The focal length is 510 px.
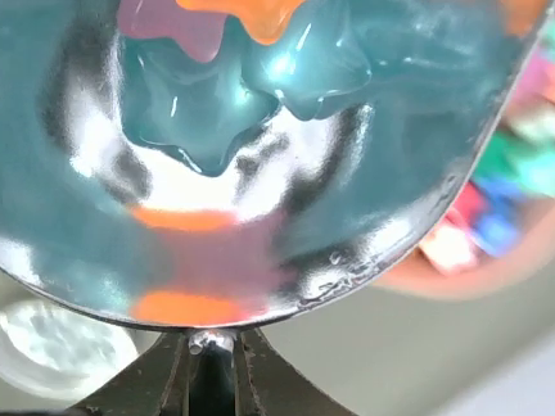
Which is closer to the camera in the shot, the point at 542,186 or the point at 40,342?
the point at 542,186

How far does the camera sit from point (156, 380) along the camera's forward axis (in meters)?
0.09

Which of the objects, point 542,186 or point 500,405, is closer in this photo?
point 542,186

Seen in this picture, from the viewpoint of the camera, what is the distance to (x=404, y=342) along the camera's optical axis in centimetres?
32.6

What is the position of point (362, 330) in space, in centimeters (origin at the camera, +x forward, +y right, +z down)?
(31.3, 5.3, 7.6)

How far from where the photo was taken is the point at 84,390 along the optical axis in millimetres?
301

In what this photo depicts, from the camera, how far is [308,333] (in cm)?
30.8

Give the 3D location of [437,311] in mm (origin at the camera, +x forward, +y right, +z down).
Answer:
(310, 96, 63)

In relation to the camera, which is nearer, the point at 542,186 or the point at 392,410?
the point at 542,186

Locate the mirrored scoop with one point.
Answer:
[36, 180]

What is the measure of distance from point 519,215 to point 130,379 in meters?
0.19

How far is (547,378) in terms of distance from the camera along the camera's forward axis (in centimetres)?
38.1

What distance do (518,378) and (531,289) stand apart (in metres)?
0.11

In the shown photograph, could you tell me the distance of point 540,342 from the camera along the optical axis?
347mm

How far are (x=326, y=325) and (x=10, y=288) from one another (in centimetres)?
18.1

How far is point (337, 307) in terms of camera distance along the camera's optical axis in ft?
0.97

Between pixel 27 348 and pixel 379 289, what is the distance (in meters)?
0.21

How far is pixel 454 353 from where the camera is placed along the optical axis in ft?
1.12
